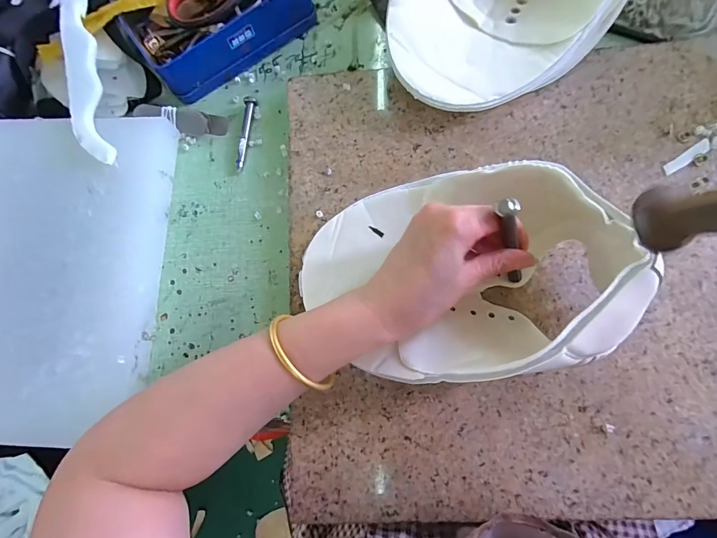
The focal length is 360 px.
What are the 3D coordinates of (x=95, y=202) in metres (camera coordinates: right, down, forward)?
(-0.241, -0.061, 0.333)

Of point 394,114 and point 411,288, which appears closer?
point 411,288

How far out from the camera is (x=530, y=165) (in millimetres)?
261

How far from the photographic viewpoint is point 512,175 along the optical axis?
270mm

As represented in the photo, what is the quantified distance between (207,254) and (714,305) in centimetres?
43.0

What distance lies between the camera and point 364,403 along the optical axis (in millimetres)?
290

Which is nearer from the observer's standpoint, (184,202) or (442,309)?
(442,309)

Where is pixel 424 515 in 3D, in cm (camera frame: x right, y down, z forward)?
(4.9, 18.4, 27.0)

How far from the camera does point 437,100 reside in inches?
12.20

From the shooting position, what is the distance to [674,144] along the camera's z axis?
1.018ft

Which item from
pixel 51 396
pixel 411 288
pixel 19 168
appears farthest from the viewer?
pixel 19 168

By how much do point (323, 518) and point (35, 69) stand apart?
522 mm

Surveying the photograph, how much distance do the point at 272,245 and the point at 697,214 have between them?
0.297 metres

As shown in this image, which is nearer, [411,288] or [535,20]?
[411,288]

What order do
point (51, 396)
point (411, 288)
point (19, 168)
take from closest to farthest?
point (411, 288), point (51, 396), point (19, 168)

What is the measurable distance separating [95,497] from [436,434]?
0.723 feet

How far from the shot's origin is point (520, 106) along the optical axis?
0.330m

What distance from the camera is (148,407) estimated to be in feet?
0.787

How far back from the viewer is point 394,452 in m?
0.281

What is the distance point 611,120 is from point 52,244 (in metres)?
0.507

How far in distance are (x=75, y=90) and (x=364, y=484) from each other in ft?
1.432

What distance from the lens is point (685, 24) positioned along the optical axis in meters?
0.321

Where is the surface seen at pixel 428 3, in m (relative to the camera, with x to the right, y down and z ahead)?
(0.060, -0.228, 0.312)
